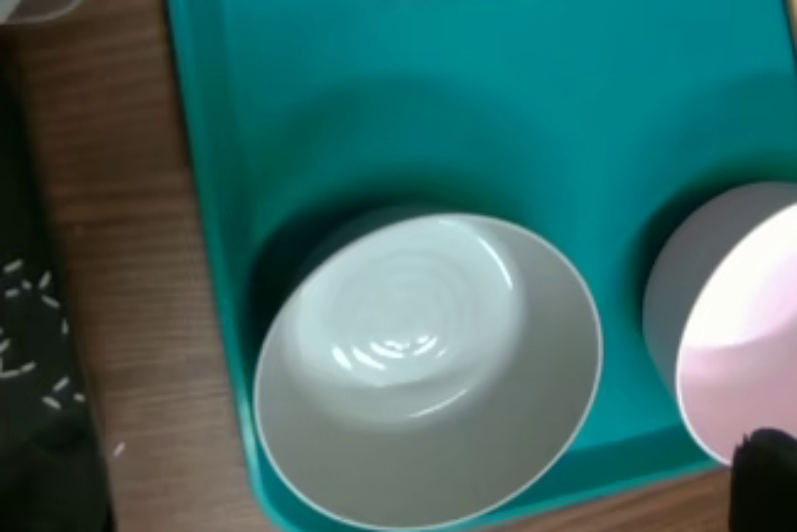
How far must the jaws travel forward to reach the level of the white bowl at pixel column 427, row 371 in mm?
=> 179 mm.
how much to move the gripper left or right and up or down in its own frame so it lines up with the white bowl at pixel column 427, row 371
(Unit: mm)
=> 3 mm right, 136 mm down.
